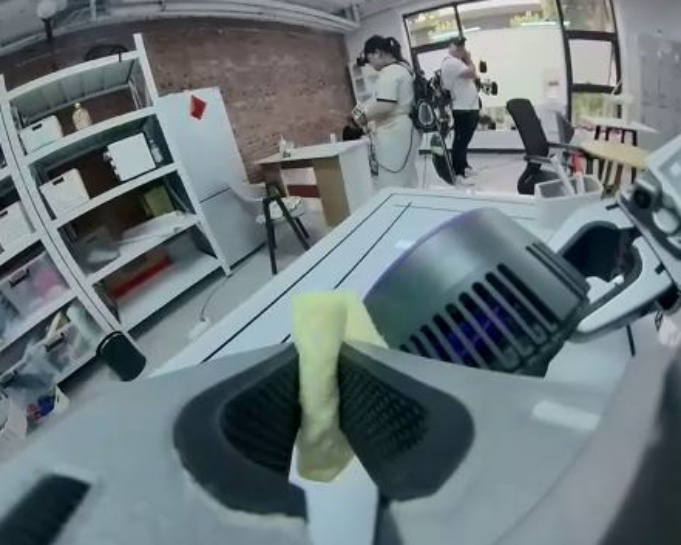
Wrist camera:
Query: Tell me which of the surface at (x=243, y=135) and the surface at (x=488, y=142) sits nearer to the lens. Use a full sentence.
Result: Between the surface at (x=243, y=135) and the surface at (x=488, y=142), the one more in the foreground is the surface at (x=243, y=135).
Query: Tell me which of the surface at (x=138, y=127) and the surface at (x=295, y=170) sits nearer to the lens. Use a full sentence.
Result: Between the surface at (x=138, y=127) and the surface at (x=295, y=170), the one more in the foreground is the surface at (x=138, y=127).
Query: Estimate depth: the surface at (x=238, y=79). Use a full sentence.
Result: The picture puts the surface at (x=238, y=79) at a depth of 1.96 metres.
